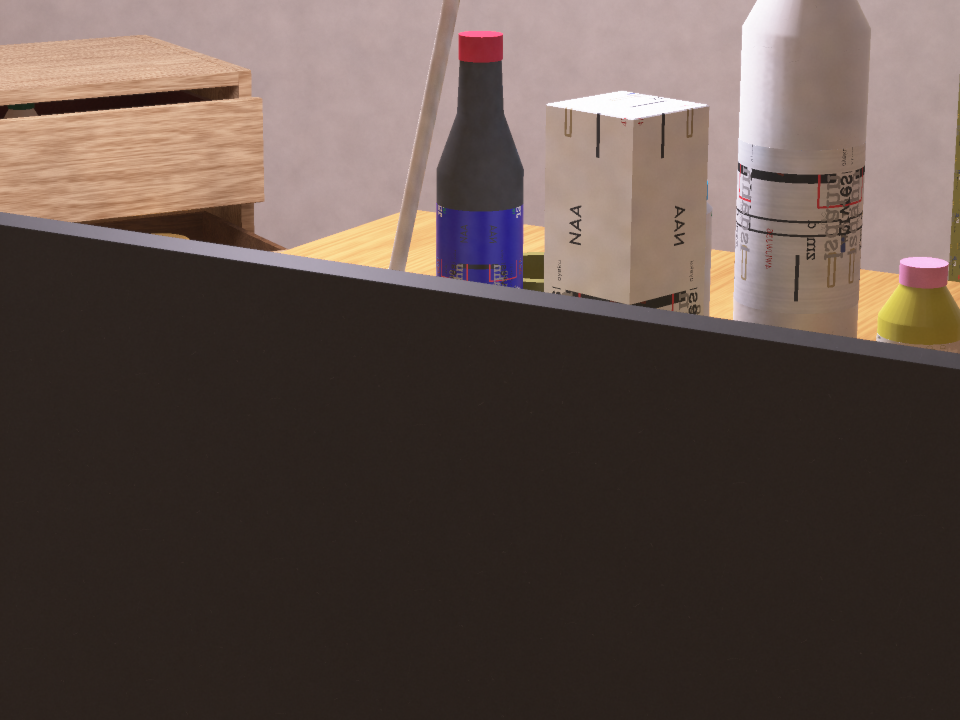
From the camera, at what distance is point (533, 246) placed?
213.1cm

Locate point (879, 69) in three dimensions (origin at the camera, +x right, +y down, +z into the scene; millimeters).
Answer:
(602, -438, 3827)

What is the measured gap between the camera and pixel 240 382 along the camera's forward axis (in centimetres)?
106.8

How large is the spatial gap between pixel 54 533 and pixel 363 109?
2957 millimetres

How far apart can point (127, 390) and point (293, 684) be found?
146 mm

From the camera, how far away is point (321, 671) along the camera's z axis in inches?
42.58

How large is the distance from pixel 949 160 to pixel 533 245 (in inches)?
72.30

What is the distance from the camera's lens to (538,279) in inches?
71.39

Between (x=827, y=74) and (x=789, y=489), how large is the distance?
0.815 meters

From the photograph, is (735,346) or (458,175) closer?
(735,346)

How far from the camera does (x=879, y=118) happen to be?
3846 millimetres

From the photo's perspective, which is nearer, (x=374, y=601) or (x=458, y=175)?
(x=374, y=601)

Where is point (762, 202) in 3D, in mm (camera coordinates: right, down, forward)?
(195, -109, 1750)

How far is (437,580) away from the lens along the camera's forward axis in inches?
40.90

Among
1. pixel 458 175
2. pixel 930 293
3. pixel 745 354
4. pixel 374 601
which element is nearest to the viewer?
pixel 745 354

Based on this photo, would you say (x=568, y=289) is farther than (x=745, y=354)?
Yes

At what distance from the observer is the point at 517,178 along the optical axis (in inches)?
67.93

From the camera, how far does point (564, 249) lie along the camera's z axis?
5.288 ft

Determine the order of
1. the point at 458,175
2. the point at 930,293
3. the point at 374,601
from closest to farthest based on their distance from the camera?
1. the point at 374,601
2. the point at 930,293
3. the point at 458,175

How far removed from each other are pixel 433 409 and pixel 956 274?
2525mm

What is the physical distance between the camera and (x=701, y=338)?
950 millimetres

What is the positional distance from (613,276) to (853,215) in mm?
249

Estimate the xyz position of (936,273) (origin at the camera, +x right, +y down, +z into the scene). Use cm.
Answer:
(28.4, -5.4, 157.8)
